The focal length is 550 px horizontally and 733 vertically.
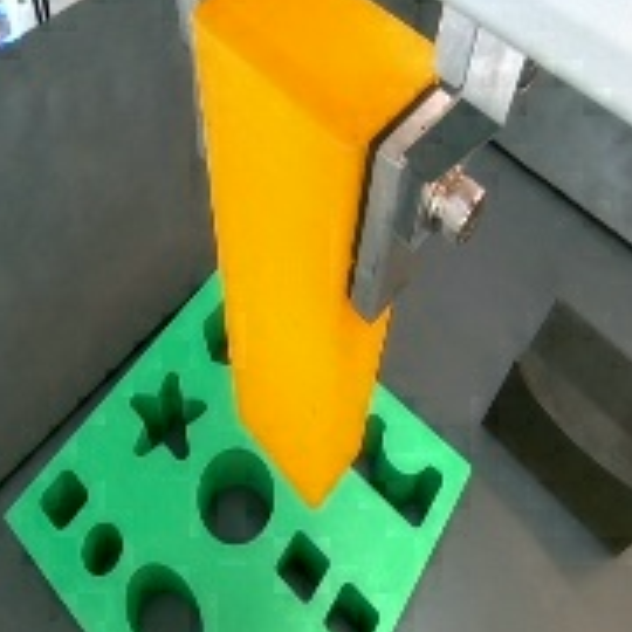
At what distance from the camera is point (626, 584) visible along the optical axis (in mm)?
428

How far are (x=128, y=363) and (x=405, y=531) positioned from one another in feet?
0.882

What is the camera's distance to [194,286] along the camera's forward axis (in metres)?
0.527

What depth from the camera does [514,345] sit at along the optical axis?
0.518m

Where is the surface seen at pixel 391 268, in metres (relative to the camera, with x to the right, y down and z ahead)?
(0.018, -0.008, 0.133)

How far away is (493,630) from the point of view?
1.324 feet

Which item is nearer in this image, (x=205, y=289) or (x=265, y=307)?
(x=265, y=307)

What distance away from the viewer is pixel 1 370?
1.337 ft

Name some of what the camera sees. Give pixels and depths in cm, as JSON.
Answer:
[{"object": "green foam board", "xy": [194, 570], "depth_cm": 35.1}]

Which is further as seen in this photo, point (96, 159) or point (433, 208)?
point (96, 159)

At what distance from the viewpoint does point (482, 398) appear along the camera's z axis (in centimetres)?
49.0

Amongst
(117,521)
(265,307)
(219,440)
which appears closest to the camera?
(265,307)

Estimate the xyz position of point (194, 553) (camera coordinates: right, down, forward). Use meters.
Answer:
(-0.080, 0.117, 0.356)

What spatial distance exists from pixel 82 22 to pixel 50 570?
27.3 cm

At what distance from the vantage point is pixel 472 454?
465mm

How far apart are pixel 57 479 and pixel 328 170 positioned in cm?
33.0

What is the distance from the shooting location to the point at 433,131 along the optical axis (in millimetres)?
112

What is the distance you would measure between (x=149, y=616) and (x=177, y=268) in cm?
23.2
